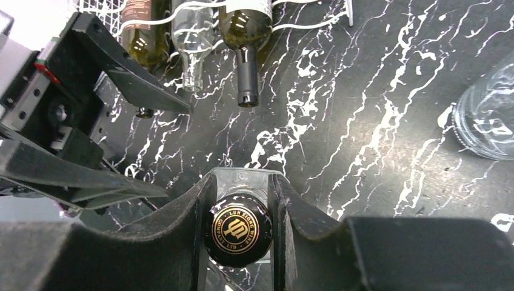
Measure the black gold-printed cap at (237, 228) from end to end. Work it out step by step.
Physical size ≈ 3.0 cm
Opposite edges: (237, 193), (237, 267)
Size in pixels = 267 − 193 = 74 px
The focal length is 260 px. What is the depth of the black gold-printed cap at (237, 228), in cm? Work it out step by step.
Depth = focal length × physical size / size in pixels = 260 × 3.0 / 74 = 10.5 cm
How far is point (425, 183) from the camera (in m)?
0.30
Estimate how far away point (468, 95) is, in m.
0.27
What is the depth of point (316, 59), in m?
0.37
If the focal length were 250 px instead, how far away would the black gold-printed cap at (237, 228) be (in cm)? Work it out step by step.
Depth = focal length × physical size / size in pixels = 250 × 3.0 / 74 = 10.1 cm
